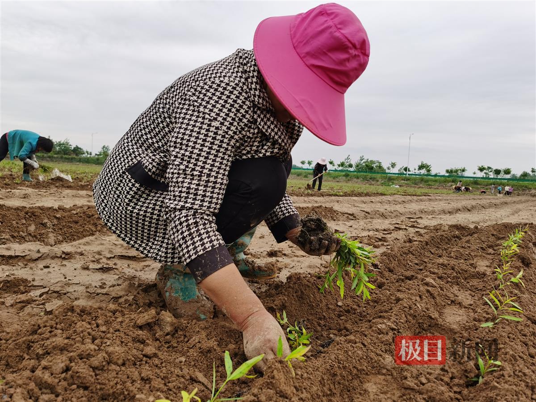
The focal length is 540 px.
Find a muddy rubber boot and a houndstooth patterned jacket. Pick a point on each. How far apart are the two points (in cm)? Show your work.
Muddy rubber boot: at (182, 294), depth ≈ 154.7 cm
Houndstooth patterned jacket: at (191, 161), depth ≈ 125.6 cm
Gap across the image ≈ 36.5 cm
Depth gap = 154.7 − 125.6 = 29.1 cm
Distance = √(gap across the image² + depth gap²) = √(36.5² + 29.1²) = 46.7 cm
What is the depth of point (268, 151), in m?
1.482
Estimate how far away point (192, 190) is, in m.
1.246
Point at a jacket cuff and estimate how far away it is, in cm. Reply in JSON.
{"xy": [209, 262], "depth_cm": 120.1}
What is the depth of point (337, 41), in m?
1.254
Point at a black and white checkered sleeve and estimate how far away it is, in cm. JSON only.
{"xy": [199, 182], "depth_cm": 125.4}
